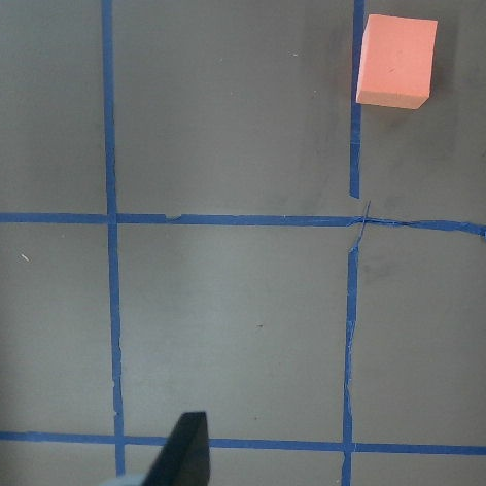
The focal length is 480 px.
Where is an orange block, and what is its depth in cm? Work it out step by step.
Position in the image: (396, 60)
Endpoints: (361, 58), (431, 65)
Apparent size = √((431 - 361)² + (65 - 58)²) = 70 px
Actual size ≈ 6.0 cm
Distance = focal length · actual size / apparent size = 480 · 6.0 / 70 = 41.1 cm
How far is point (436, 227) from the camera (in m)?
0.476
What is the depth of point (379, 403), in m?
0.500
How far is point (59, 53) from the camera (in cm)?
46.8
